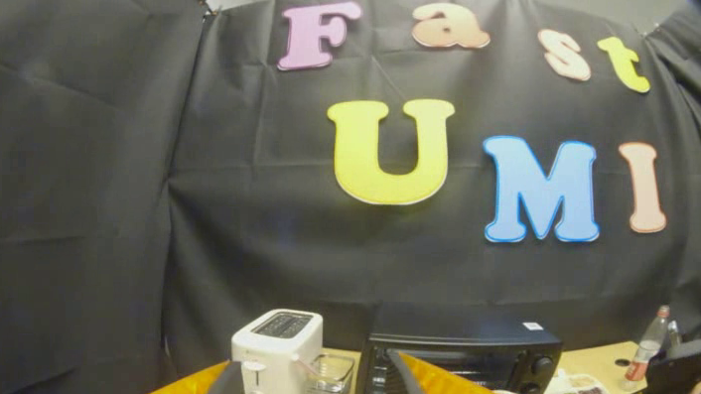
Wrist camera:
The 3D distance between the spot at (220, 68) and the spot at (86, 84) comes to 53.3 cm.
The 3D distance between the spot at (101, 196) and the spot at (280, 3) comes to 108.3 cm.
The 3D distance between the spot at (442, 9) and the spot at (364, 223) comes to 93.0 cm.
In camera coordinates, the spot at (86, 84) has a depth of 59.2 cm.
